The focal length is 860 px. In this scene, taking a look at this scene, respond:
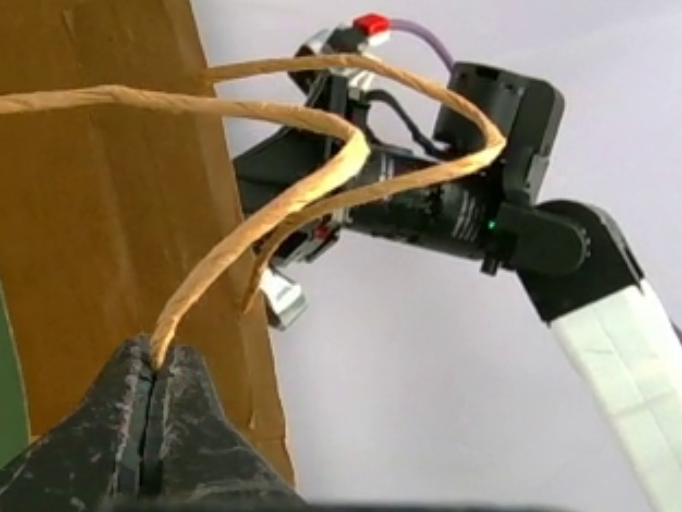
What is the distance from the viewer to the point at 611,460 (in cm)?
80.2

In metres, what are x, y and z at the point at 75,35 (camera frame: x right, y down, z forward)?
(-0.088, -0.073, 0.274)

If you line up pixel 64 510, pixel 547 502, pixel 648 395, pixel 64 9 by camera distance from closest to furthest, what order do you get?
pixel 64 510
pixel 64 9
pixel 648 395
pixel 547 502

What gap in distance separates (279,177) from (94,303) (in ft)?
0.696

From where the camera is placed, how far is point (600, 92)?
2.486ft

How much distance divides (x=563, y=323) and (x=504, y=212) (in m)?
0.072

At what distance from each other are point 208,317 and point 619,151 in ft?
1.848

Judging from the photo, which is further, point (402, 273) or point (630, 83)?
point (402, 273)

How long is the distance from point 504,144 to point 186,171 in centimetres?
28.9

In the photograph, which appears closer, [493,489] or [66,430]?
[66,430]

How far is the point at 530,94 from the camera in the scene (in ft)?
1.763

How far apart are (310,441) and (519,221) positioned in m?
0.464

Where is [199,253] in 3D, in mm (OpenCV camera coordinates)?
(-48, -1, 284)

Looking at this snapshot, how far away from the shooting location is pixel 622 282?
50.6cm

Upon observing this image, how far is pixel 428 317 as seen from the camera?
83.8cm

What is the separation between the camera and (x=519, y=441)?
2.713 feet

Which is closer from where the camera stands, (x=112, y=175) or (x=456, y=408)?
(x=112, y=175)

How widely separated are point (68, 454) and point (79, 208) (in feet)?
0.707

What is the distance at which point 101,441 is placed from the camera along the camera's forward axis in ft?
0.308

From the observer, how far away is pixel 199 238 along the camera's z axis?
28.3 cm

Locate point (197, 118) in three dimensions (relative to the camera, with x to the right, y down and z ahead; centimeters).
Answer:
(-4.6, -4.4, 27.2)

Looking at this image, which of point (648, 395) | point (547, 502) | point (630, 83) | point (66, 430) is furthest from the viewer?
point (547, 502)

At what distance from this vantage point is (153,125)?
0.278 m
